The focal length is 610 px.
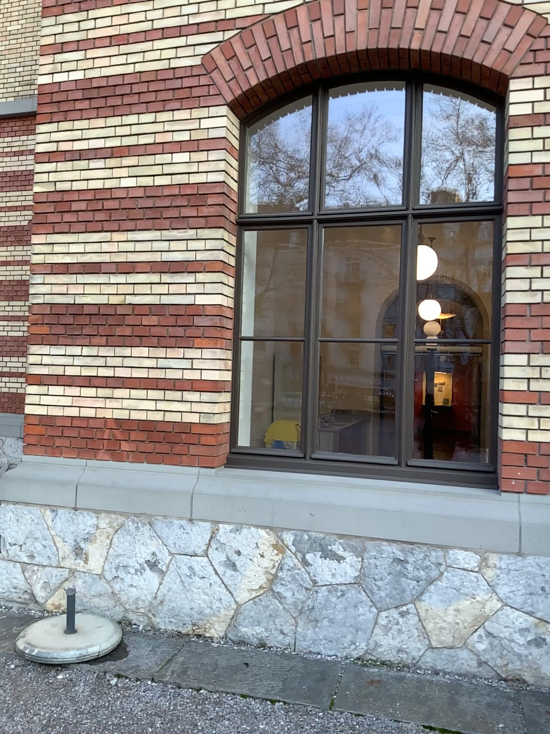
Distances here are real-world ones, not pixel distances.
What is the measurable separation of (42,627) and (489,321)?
317cm

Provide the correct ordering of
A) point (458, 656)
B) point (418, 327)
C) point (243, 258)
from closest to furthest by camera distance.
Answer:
point (458, 656), point (418, 327), point (243, 258)

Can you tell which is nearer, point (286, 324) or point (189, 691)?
point (189, 691)

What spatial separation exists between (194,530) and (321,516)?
0.80 metres

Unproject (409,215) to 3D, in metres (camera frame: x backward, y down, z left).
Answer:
(-3.83, -0.91, -0.85)

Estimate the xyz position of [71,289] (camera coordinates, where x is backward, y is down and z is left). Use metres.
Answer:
(-4.21, -0.48, 1.40)

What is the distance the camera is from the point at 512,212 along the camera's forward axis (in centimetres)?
342

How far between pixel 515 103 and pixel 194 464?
2876 mm

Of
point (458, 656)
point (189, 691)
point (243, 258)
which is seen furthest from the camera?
point (243, 258)

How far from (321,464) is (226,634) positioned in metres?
1.16

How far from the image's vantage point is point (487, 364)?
3.56 m

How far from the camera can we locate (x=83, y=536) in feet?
13.2

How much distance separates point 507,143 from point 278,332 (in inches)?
76.2

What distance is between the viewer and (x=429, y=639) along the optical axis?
340 centimetres

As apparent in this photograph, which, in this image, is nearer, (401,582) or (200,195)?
(401,582)

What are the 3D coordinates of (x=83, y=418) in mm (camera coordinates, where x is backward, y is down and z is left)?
(-4156, 407, 1305)

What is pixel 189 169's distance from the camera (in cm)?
400

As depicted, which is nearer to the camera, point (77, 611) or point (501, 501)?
point (501, 501)

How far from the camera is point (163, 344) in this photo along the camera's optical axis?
4016 mm

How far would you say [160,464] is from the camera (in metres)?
3.96

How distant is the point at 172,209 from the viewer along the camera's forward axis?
13.2ft

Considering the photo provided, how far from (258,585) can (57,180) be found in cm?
304

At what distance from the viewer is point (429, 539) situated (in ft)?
11.2
